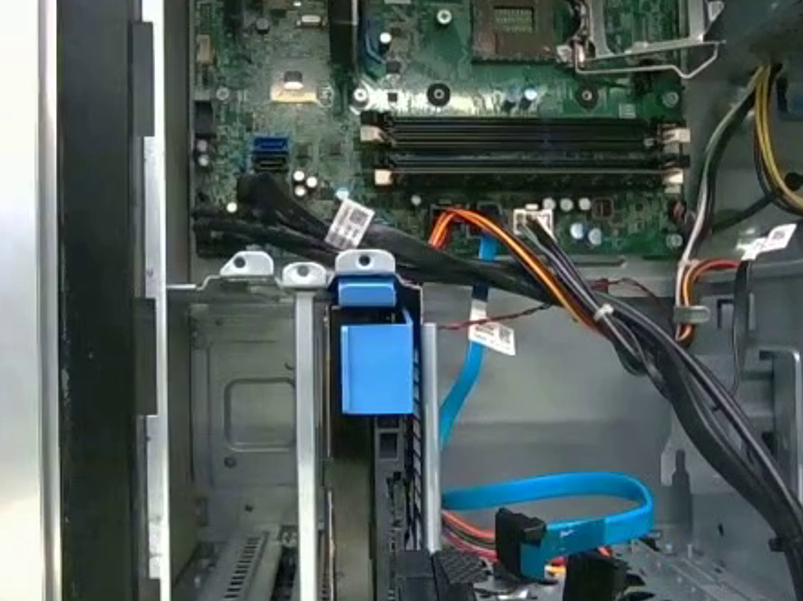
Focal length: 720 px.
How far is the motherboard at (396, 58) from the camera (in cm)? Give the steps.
Actual size ≈ 22.7 cm
Endpoints: (193, 58), (661, 58)
Size in pixels = 661 − 193 = 468 px
Distance from the camera = focal length × actual size / size in pixels = 720 × 22.7 / 468 = 34.9 cm
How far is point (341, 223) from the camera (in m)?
0.282
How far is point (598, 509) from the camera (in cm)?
37.3
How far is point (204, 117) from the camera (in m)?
0.335
